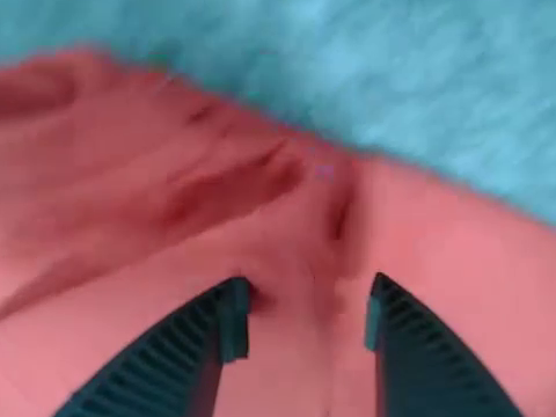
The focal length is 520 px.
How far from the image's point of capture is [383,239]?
136 mm

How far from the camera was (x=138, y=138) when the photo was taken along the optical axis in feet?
0.414

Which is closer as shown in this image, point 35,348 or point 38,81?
point 38,81

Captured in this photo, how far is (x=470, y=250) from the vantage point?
0.141 meters

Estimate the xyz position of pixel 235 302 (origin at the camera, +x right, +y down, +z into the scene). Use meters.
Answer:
(-0.010, 0.022, 0.121)

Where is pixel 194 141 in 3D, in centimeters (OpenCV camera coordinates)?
(-2.1, -1.7, 13.0)

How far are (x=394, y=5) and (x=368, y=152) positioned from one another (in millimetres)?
37

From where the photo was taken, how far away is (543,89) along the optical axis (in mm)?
130

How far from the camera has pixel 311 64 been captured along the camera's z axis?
13.3cm

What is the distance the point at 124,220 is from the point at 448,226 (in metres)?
0.085

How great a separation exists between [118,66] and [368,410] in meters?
0.118

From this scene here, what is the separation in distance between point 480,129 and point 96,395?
4.22 inches

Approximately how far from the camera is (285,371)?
0.498 ft

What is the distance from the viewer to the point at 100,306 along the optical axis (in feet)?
0.462

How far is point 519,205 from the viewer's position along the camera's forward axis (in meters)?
0.139

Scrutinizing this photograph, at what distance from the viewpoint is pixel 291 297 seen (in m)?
0.138

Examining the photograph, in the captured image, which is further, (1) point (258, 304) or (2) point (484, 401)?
(1) point (258, 304)

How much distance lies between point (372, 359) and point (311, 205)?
0.053 meters

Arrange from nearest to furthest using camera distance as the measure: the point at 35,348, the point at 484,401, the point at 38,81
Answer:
the point at 484,401 < the point at 38,81 < the point at 35,348

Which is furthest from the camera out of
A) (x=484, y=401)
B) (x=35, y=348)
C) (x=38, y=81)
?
(x=35, y=348)

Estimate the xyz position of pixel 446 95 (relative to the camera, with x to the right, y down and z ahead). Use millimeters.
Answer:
(43, -29, 133)

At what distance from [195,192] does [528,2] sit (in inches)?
3.64

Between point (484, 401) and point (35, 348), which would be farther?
point (35, 348)
